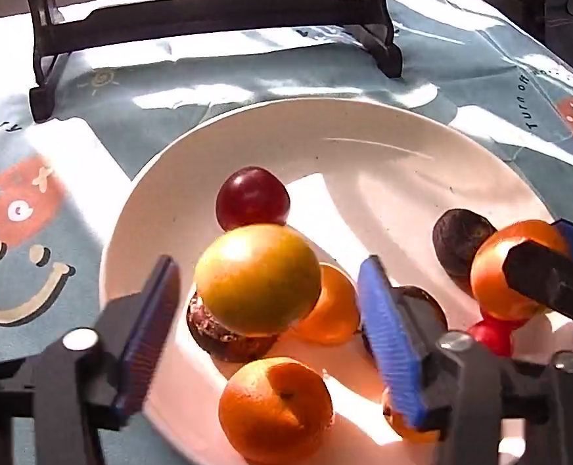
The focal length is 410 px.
The camera sees point [197, 424] at a depth of 0.147 m.
The camera is separated from point [456, 452] by 0.054 m.
Point [37, 35] lies at roughly 0.281 m from the camera.
Of the pair point [401, 50] and point [91, 27], the one farther out is point [401, 50].
